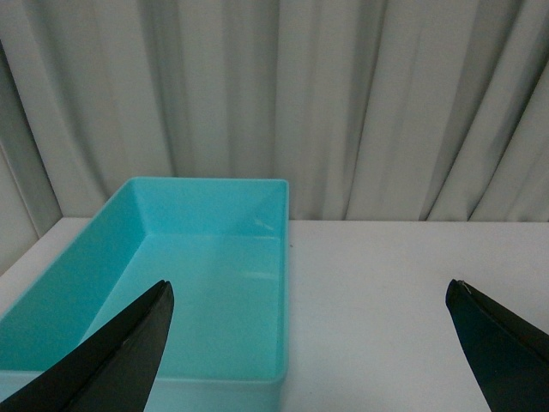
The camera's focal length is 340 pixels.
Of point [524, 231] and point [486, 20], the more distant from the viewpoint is point [524, 231].
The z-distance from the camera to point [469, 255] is 536 millimeters.
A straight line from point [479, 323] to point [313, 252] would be 446 millimeters long.
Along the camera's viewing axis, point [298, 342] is 388 millimeters out.
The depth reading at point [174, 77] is 482 millimeters.
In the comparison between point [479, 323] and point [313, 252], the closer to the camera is point [479, 323].
